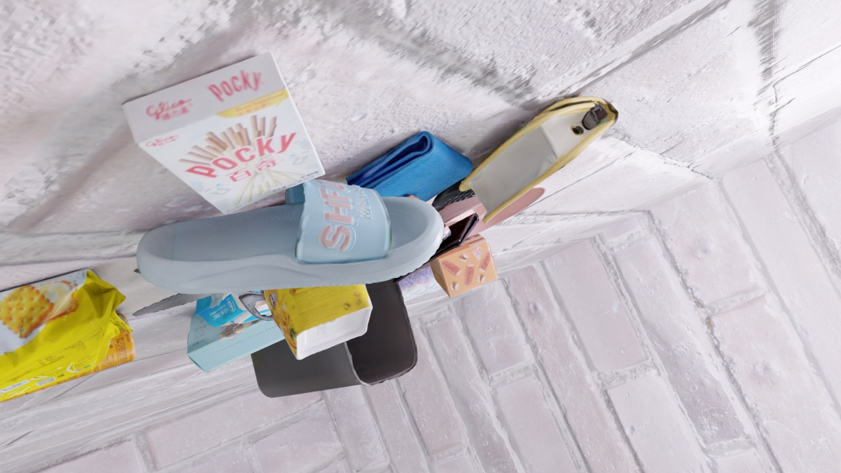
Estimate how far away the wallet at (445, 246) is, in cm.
83.2
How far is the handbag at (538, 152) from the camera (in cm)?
67.7
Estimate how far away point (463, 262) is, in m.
1.03
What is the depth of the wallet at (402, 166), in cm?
60.2
